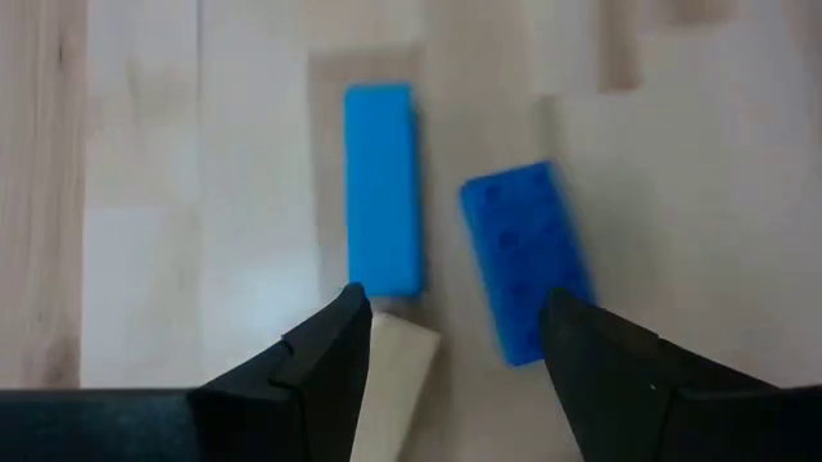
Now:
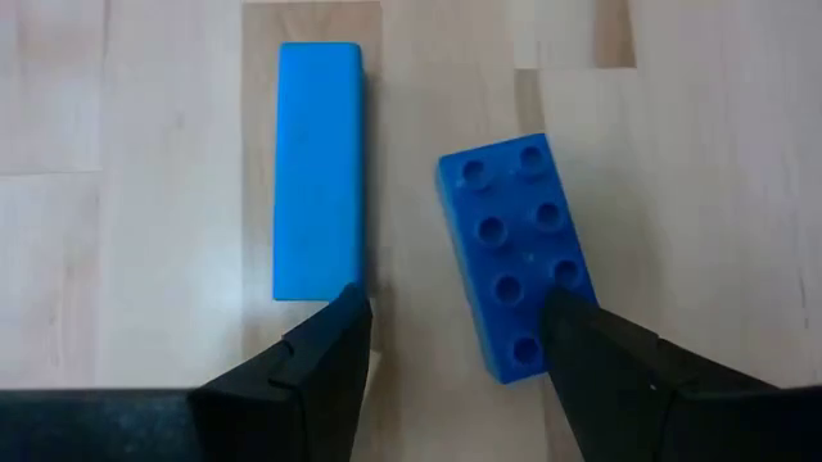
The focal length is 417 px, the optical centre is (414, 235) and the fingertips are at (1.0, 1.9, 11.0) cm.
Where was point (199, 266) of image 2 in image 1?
[283, 270]
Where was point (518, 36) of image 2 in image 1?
[537, 69]
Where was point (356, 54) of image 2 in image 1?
[406, 97]
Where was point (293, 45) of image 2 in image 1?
[358, 89]
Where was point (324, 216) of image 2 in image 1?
[387, 228]
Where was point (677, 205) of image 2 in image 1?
[678, 208]
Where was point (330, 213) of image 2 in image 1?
[393, 226]
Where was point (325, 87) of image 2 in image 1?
[385, 123]
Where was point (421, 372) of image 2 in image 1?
[470, 353]
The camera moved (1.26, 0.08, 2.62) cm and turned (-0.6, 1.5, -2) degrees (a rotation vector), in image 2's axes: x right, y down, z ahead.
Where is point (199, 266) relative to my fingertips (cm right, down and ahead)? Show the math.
In image 1: (283, 270)
Lens distortion: small
With the camera's turn undone = (283, 270) rotated by (0.6, -1.5, 2) degrees = (270, 261)
Shift in x = 270 - 199 = 71 px
Pixels from centre = 270 - 414 = -144 px
Depth = (focal length * move right - pixels from centre * move ahead) / shift = (417 * 1.26 - (-144) * 2.62) / 71 = (525.42 - (-377.28)) / 71 = 902.7 / 71 = 12.7 cm
Right of the camera = (x - centre x) * depth / focal length = (199 - 414) * 12.7 / 417 = -6.5 cm
Down from the camera = (y - centre y) * depth / focal length = (266 - 235) * 12.7 / 417 = 0.9 cm
From the fingertips = (right, down, depth) - fingertips = (-6.5, 0.9, 12.7) - (1.0, 1.9, 11.0) = (-7.5, -1.0, 1.7) cm
Is that point where the fingertips would close? no
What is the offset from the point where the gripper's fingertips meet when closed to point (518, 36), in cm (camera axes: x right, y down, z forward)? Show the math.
In image 1: (537, 69)
Lens distortion: small
With the camera's turn undone = (537, 69) rotated by (0.6, -1.5, 2) degrees = (531, 69)
Shift in y = 69 - 36 = 33 px
Pixels from centre = 69 - 235 = -166 px
Depth = (focal length * move down - pixels from centre * move ahead) / shift = (417 * 0.08 - (-166) * 2.62) / 33 = (33.36 - (-434.92)) / 33 = 468.28 / 33 = 14.2 cm
Right of the camera = (x - centre x) * depth / focal length = (518 - 414) * 14.2 / 417 = 3.5 cm
Down from the camera = (y - centre y) * depth / focal length = (36 - 235) * 14.2 / 417 = -6.8 cm
From the fingertips = (right, down, depth) - fingertips = (3.5, -6.8, 14.2) - (1.0, 1.9, 11.0) = (2.5, -8.7, 3.2) cm
Is that point where the fingertips would close? no
